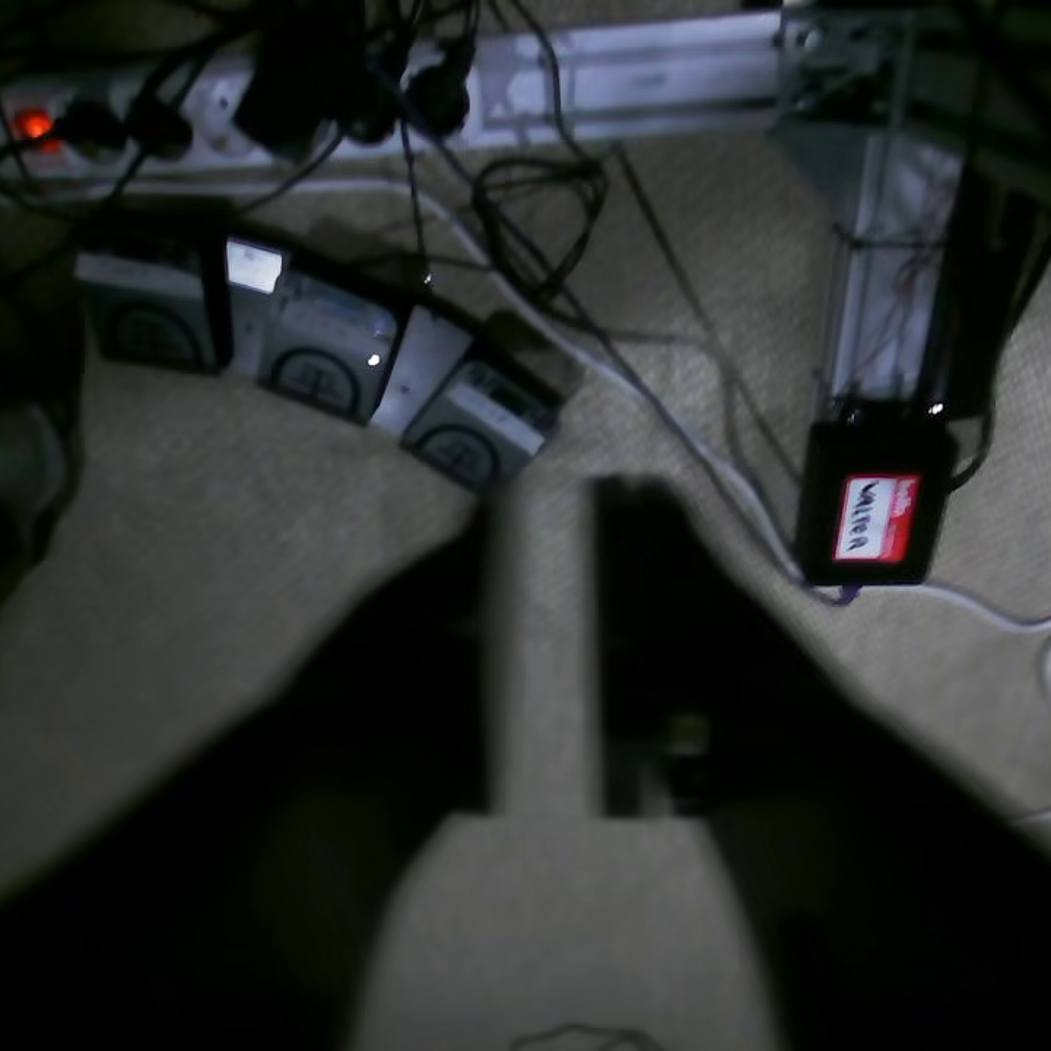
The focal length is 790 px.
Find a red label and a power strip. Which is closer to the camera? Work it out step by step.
Red label: pixel (878, 502), depth ≈ 58.5 cm
Power strip: pixel (202, 118), depth ≈ 45.3 cm
Depths: 45.3 < 58.5
Closer: power strip
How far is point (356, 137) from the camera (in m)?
0.45
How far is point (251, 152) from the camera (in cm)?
47.5
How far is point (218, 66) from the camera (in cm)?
44.6
